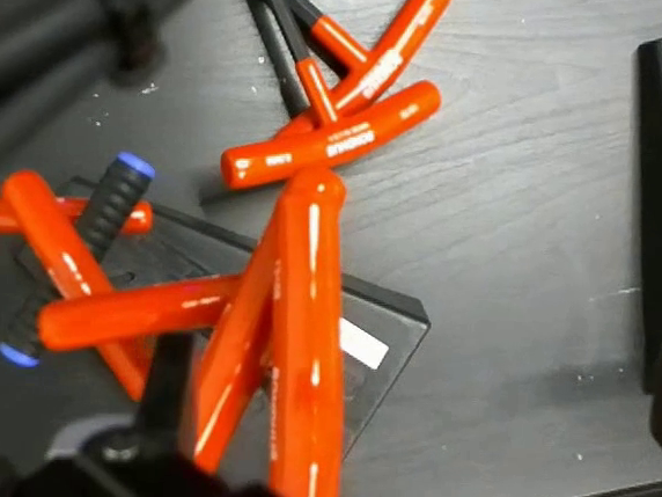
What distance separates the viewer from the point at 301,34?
47.2cm

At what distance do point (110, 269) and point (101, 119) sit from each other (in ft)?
0.270

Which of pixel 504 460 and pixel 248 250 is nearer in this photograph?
pixel 248 250

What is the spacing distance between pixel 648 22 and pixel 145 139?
0.982 ft

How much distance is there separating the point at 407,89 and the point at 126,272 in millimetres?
180

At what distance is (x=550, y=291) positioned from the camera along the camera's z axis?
50.0cm

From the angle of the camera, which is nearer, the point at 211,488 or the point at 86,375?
the point at 211,488

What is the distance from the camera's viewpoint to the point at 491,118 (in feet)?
1.624

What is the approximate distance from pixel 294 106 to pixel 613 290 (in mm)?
214

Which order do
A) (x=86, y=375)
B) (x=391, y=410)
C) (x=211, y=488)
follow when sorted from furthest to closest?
(x=391, y=410), (x=86, y=375), (x=211, y=488)

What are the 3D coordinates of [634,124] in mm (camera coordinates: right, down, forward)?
(176, -72, 513)

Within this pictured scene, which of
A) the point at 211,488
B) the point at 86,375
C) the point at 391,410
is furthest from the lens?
the point at 391,410

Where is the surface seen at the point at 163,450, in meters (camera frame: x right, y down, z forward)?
(-0.023, 0.027, 0.113)

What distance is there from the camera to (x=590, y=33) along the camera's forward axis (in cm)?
50.7

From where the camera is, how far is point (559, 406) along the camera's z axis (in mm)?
499

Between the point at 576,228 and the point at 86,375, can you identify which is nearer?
the point at 86,375

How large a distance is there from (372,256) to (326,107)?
0.089 meters

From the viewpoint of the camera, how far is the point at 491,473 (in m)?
0.488

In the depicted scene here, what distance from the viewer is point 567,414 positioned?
1.639ft

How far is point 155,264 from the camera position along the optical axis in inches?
17.07

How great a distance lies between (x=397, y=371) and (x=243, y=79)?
0.585 feet

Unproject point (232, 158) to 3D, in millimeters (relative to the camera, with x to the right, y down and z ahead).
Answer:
(-49, -44, 415)

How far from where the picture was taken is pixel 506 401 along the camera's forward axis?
0.492m
